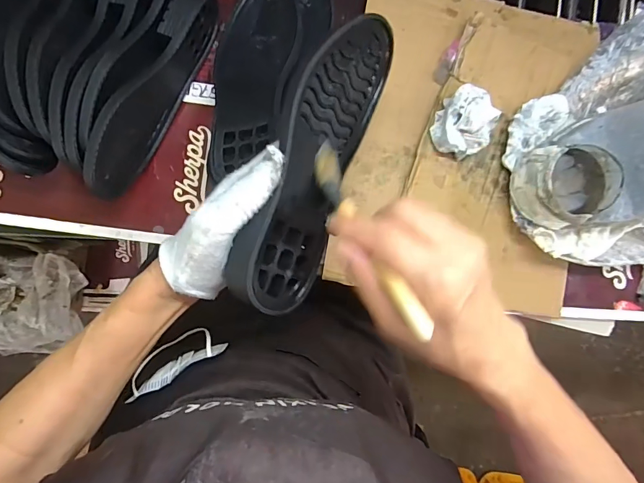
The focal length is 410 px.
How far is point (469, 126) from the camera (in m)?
0.375
